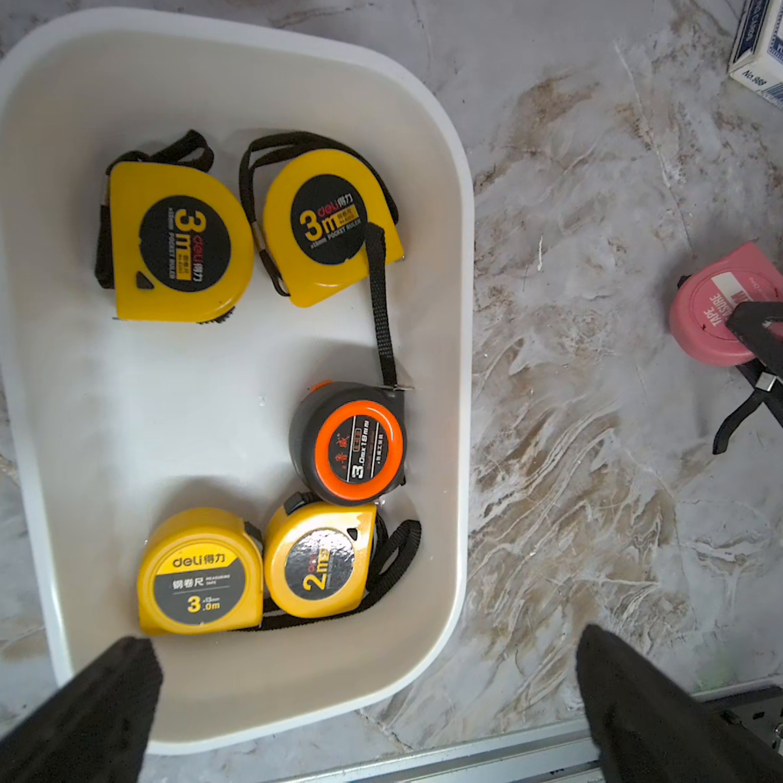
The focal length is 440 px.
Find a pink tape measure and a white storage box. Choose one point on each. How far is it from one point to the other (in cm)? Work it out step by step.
Pink tape measure: at (742, 278), depth ≈ 26.5 cm
White storage box: at (151, 412), depth ≈ 20.6 cm
Gap in the image plane ≈ 33.7 cm
Depth gap = 26.5 − 20.6 = 5.9 cm
Distance = √(gap in the image plane² + depth gap²) = √(33.7² + 5.9²) = 34.2 cm
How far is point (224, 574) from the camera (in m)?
0.204
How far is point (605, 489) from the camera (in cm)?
30.5
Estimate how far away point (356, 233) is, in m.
0.197
